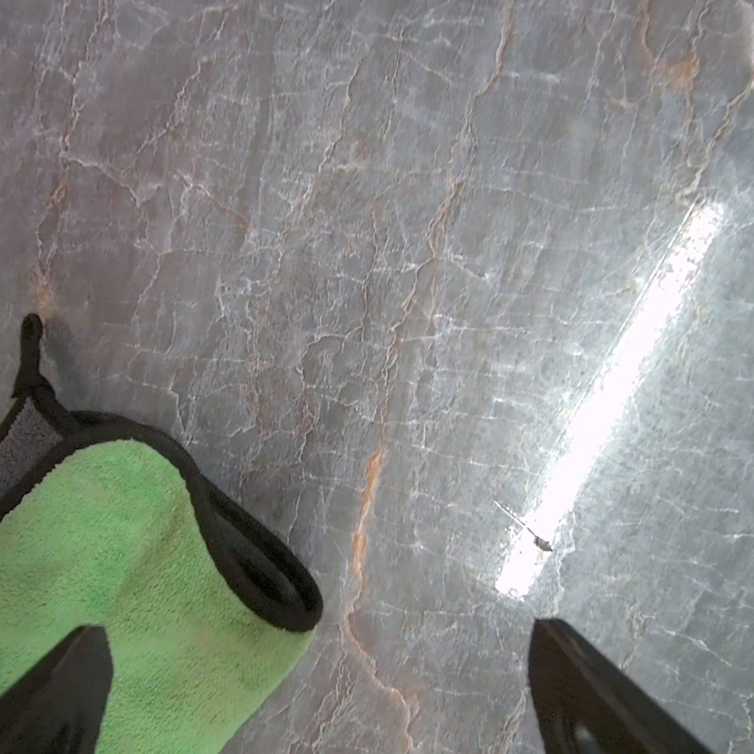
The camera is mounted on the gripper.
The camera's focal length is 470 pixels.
**Question:** Tell me how far into the scene the green dishcloth seen at [90, 566] sits, measured from the camera. In inches, please.
**Answer:** 7.6

**Question:** Is the green dishcloth seen at [90, 566] located at the right of the gripper, in this picture? (Y/N)
**Answer:** N.

